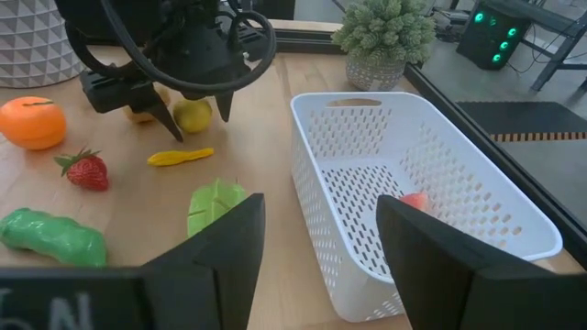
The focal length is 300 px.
Query: Keeping the strawberry seen at (84,166) where it is, which way must the lemon seen at (193,111) be moved to reach it, right or left?
Result: left
Query: Does the strawberry seen at (84,166) need to move down or up in the image so that it reaches the lemon seen at (193,111)?
Result: up
